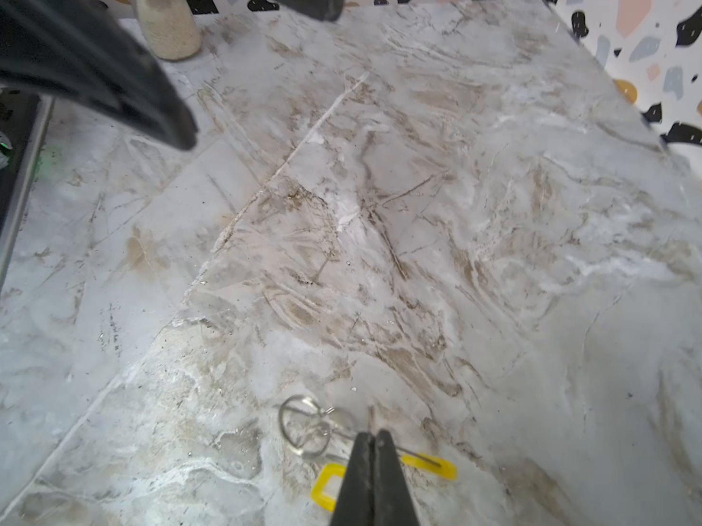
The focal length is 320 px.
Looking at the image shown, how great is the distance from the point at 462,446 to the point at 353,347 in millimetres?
106

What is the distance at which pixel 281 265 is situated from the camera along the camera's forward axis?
0.974 ft

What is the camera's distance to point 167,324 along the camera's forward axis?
10.68 inches

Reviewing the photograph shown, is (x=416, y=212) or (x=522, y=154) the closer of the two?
(x=416, y=212)

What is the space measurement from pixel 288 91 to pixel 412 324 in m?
0.311

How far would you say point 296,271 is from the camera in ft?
0.966

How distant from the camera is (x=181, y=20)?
411mm

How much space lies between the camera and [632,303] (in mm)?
284

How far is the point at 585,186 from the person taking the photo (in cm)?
34.7

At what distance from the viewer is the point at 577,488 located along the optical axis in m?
0.219

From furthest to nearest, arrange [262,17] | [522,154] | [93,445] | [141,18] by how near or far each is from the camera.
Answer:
[262,17]
[141,18]
[522,154]
[93,445]

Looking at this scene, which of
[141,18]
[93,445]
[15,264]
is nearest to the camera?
[93,445]

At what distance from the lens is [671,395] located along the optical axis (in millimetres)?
248

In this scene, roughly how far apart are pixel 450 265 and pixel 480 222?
6.1 centimetres

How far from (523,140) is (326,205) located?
25.5cm

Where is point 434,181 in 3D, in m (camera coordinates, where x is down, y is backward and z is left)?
(-0.083, -0.346, -0.091)

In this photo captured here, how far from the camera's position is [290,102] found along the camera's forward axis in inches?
15.66

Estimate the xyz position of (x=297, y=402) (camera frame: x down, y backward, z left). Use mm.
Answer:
(99, -245, 40)

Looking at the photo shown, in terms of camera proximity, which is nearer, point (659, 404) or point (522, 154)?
point (659, 404)

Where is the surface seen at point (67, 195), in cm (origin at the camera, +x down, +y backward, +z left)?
(-6.0, -32.8, 27.1)

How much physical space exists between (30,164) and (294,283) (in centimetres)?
29.5

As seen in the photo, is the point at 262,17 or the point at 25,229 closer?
the point at 25,229
